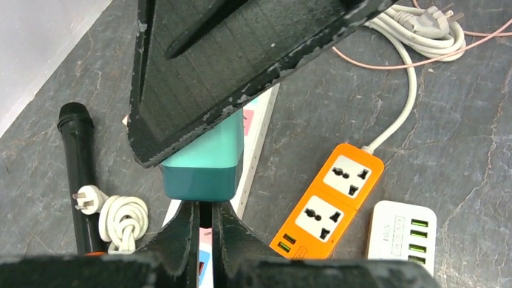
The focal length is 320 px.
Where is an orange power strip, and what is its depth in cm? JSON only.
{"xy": [305, 240], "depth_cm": 29.8}
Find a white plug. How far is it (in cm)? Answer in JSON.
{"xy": [403, 227], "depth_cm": 27.5}
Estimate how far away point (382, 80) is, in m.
0.36
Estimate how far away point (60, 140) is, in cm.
51.1
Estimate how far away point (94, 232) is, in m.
0.39
